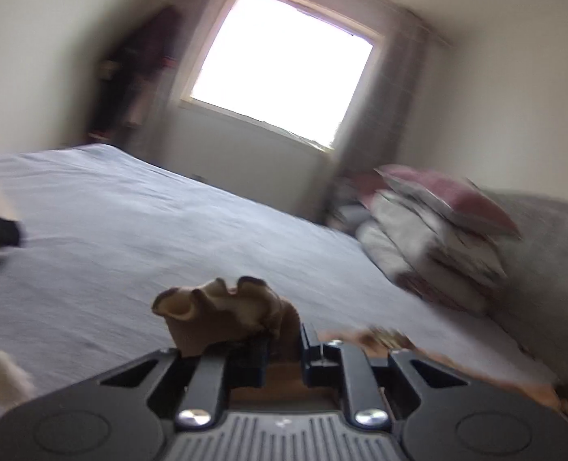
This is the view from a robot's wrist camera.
Input: Which is the closer of the two, the cuff located at column 221, row 316 or the spot at column 356, row 232?
Output: cuff located at column 221, row 316
Input: If I'm looking through this camera, how far away is the spot at column 167, row 11? In m, please. Leave out the unit.
Output: 1.80
Input: What is the depth value of the spot at column 204, row 18? In m, please. Leave out the unit.
Output: 1.99
Input: Where along the depth axis is the spot at column 396, row 88, counting from the camera? In m, please. Leave out the unit.
Output: 2.34
Input: Give me the range from the camera to the spot at column 489, row 323. In m, please. Leave out the unit.
Output: 0.98
Input: farther from camera: the spot at column 191, row 227 or the spot at column 380, row 109?
Output: spot at column 380, row 109
